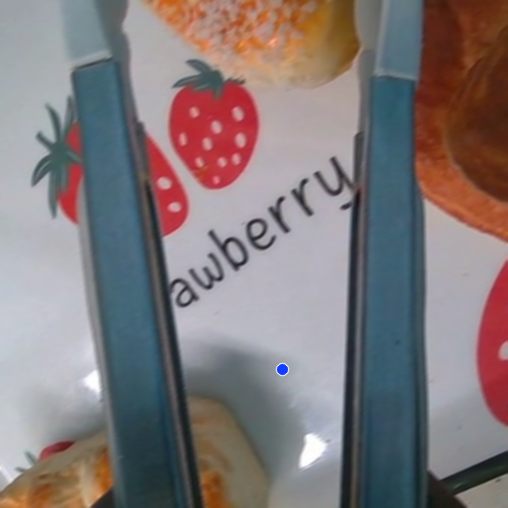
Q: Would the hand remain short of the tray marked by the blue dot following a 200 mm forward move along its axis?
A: No
